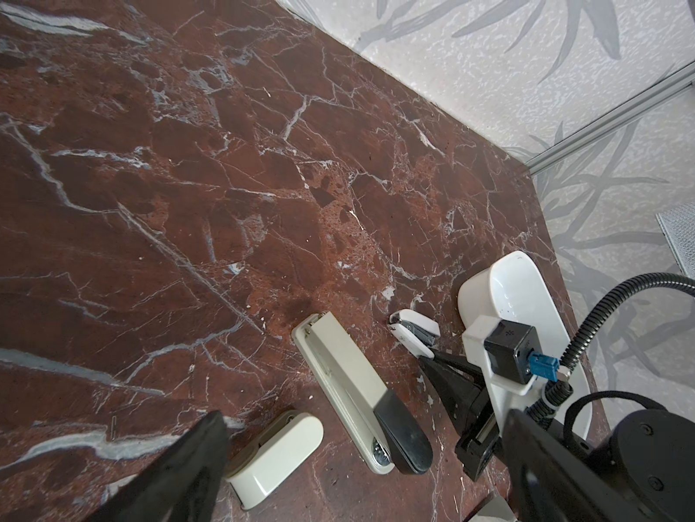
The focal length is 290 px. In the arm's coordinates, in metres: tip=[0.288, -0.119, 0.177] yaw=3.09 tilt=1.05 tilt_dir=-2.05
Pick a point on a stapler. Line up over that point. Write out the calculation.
Stapler: at (378, 421)
Spot straight below the gripper: (227, 420)
Gap right in the picture ≈ 0.103 m
Gap up in the picture ≈ -0.002 m
Picture right, in the arm's axes = (cos(yaw), sin(yaw)) = (cos(3.09), sin(3.09)) = (-0.999, 0.052)
Picture up, in the arm's axes = (-sin(yaw), cos(yaw)) = (-0.052, -0.999)
Move = gap right × picture right + gap up × picture up = 0.103 × (-0.999, 0.052) + (-0.002) × (-0.052, -0.999) = (-0.103, 0.007) m
Target = tip + move = (0.288, -0.119) + (-0.103, 0.007) = (0.185, -0.112) m
Length of the move = √((-0.103)² + 0.007²) = 0.103 m
Lined up already (within 0.02 m)? 0.103 ≥ 0.02, so no
